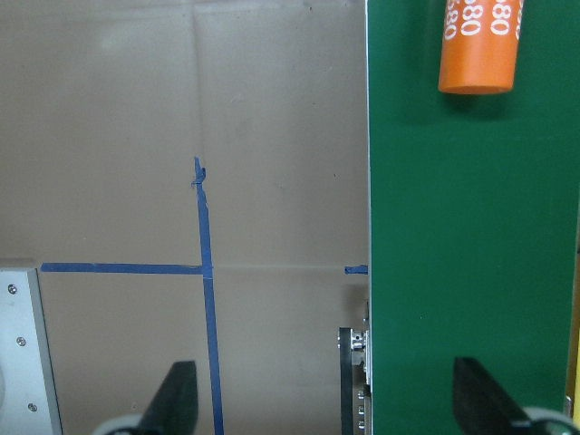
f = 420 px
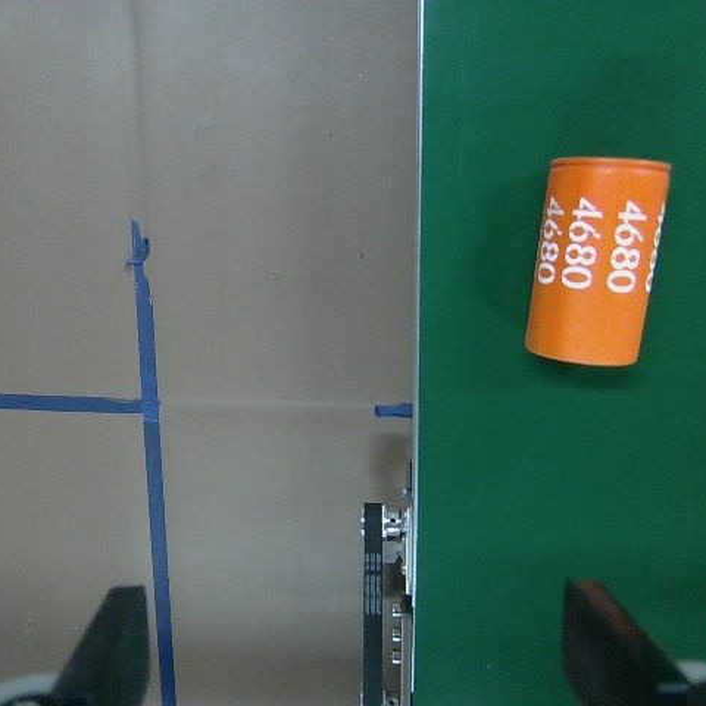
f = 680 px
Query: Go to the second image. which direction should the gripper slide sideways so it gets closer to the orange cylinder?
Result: right
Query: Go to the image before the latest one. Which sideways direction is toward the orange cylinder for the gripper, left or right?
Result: right
